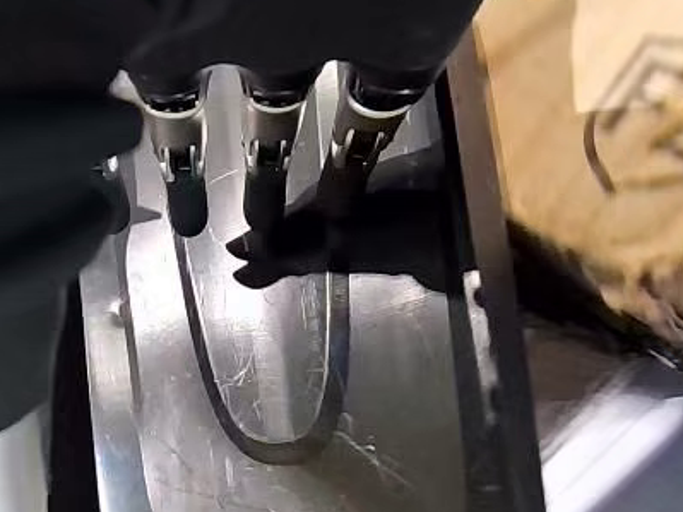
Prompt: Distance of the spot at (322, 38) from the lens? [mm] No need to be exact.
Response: 80 millimetres

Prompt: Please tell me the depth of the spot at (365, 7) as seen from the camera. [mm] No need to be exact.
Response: 76 millimetres

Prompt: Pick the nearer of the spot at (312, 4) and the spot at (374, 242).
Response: the spot at (312, 4)

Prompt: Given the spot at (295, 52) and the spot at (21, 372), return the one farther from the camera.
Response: the spot at (295, 52)

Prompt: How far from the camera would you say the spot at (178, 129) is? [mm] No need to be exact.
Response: 132 millimetres

